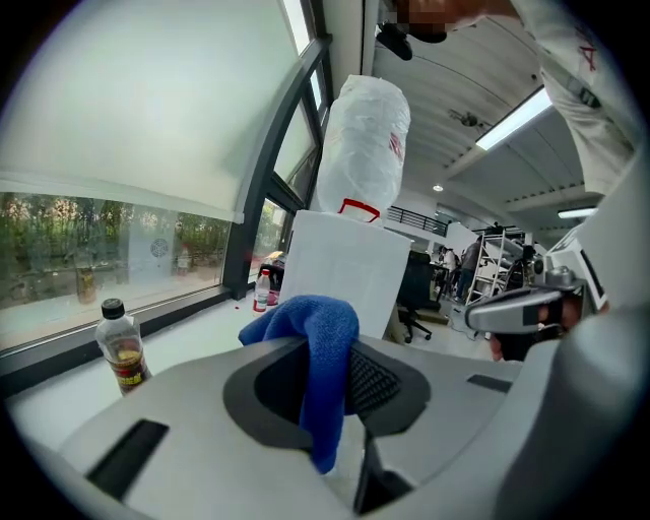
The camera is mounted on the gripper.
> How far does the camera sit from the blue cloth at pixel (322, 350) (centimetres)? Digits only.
9.0
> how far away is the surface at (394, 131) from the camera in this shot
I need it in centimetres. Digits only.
32.9
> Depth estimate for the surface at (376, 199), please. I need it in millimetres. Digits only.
361
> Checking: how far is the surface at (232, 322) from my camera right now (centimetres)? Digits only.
55.0
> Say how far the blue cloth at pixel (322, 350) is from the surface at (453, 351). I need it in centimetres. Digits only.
210.5
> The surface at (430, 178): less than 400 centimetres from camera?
Yes
